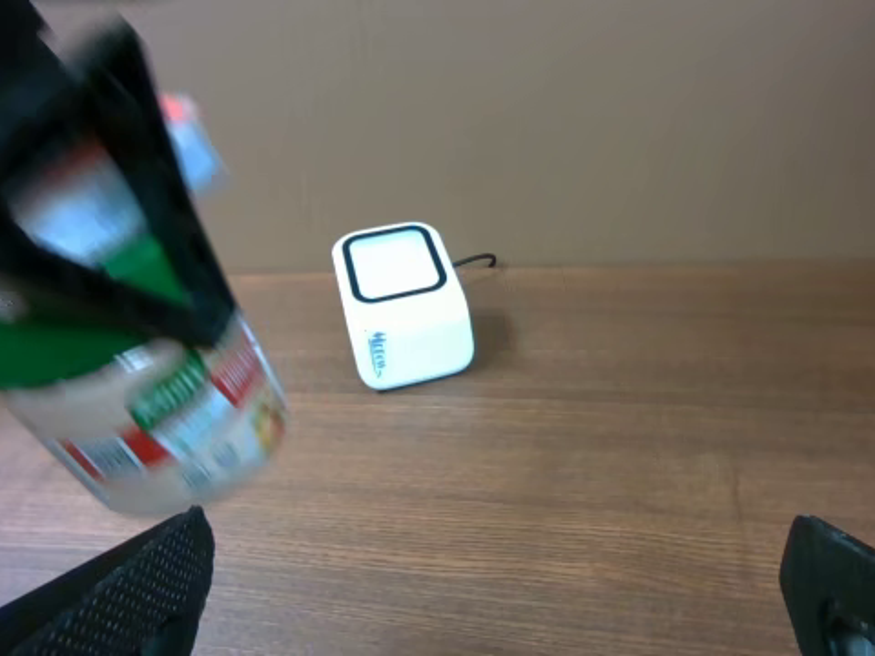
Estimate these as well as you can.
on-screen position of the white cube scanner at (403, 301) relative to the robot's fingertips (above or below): Above
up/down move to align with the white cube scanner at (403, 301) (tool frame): Down 9.2 centimetres
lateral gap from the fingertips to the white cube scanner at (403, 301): Left 7.1 centimetres
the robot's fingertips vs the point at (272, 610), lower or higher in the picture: Higher
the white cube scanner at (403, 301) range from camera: 43.2 centimetres
